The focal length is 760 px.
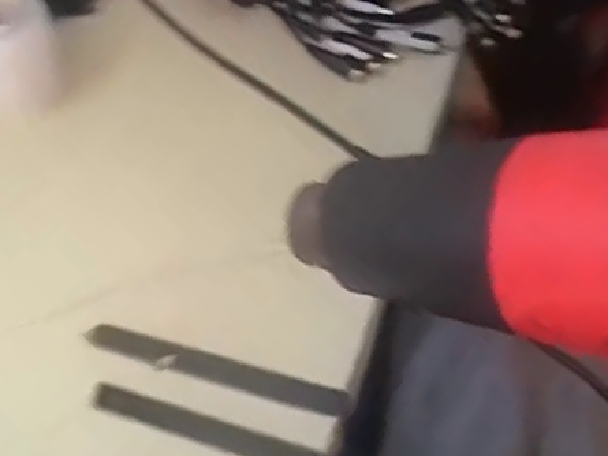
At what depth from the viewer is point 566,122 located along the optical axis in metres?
1.609

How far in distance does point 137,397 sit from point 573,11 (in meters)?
1.220

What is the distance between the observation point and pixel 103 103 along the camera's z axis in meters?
0.599

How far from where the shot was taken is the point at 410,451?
1.070m

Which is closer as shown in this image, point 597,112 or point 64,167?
point 64,167

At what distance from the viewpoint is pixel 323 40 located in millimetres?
537

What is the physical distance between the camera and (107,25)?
57.9cm

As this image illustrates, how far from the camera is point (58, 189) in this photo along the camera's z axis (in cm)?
59.9

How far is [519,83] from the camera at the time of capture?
1.551 m

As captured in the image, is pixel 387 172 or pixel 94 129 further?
pixel 94 129

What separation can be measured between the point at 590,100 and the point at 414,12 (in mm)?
1103

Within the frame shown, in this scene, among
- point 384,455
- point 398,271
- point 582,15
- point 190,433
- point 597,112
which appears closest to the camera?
point 398,271

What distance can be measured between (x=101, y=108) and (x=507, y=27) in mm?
314

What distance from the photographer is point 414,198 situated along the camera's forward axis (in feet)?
0.917

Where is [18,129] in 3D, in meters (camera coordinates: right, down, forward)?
(-0.220, -0.076, 0.578)

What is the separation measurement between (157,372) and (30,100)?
0.779ft

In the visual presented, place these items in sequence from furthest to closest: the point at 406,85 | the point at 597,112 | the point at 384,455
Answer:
1. the point at 597,112
2. the point at 384,455
3. the point at 406,85

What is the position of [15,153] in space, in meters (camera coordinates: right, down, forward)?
(-0.224, -0.058, 0.581)

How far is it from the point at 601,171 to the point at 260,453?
223mm

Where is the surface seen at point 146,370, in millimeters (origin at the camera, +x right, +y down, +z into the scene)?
(-81, 74, 391)

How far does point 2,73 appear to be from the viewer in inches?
19.61

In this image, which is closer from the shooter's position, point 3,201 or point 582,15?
point 3,201

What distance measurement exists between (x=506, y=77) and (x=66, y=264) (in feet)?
3.766
